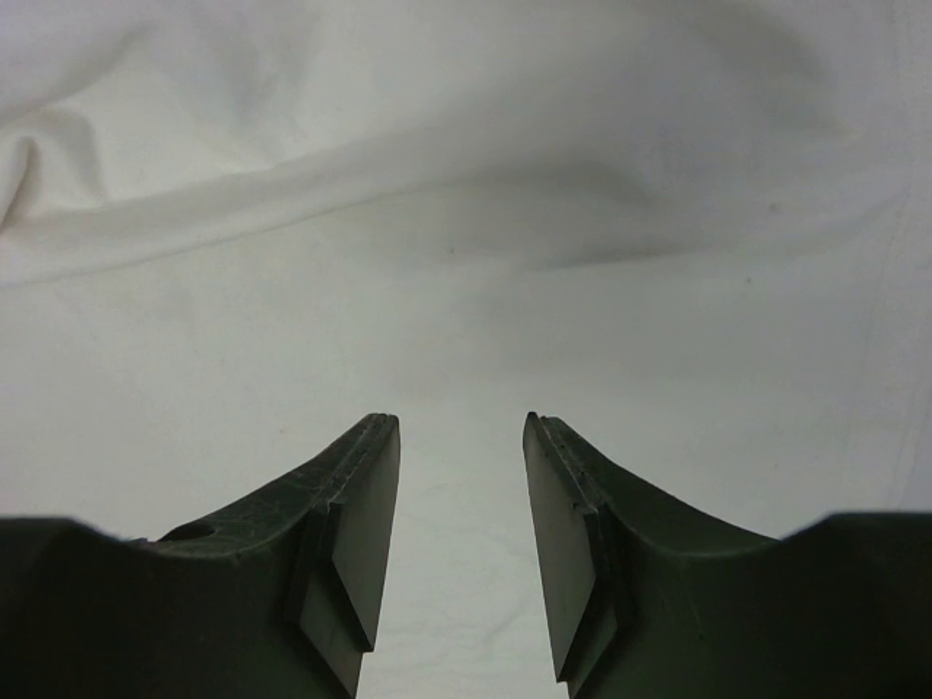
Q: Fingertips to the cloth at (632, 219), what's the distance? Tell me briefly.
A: Close to 0.09m.
